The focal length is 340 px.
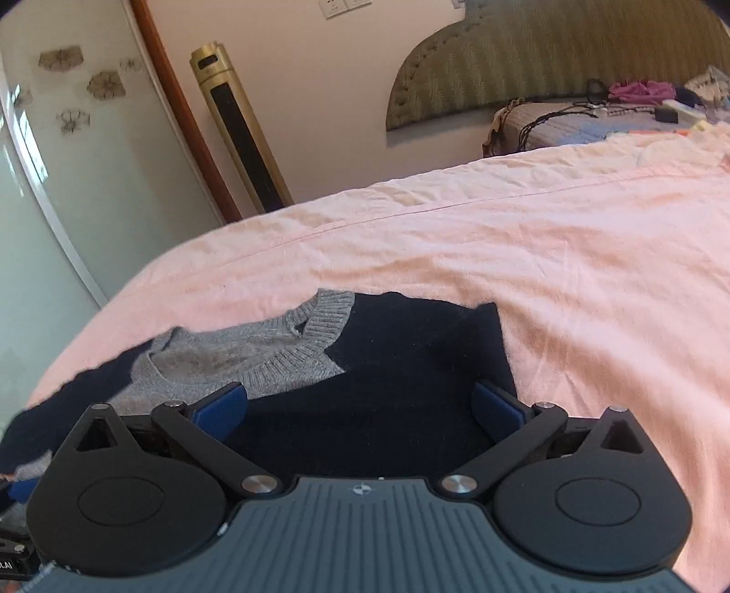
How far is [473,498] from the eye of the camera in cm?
5.3

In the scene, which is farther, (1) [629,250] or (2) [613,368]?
(1) [629,250]

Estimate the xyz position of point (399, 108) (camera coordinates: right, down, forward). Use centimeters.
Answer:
(12.6, -66.6, 100.9)

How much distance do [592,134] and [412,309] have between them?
59.0 centimetres

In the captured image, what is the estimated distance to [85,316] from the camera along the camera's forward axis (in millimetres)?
660

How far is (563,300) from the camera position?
0.164 meters

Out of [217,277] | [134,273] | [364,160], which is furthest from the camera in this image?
[364,160]

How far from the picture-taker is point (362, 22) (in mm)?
851

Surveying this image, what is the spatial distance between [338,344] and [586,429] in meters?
0.147

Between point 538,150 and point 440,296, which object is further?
point 538,150

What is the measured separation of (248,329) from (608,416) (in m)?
0.236

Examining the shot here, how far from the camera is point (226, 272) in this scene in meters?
0.374

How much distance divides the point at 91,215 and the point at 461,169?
37.79 inches

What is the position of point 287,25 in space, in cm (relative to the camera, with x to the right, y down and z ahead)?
(-26.4, -99.0, 87.2)

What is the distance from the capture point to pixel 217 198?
1.306 metres

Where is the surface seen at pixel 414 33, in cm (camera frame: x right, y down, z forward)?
(17.4, -90.8, 85.2)

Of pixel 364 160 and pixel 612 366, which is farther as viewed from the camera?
pixel 364 160

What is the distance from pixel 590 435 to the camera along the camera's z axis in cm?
6.6

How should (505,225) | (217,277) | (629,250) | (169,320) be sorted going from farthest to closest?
(217,277) > (169,320) > (505,225) > (629,250)

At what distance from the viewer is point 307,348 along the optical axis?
0.669ft

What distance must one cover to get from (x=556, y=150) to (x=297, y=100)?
994 millimetres

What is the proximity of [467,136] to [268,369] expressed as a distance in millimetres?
1141

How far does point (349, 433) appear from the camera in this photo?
0.135 meters
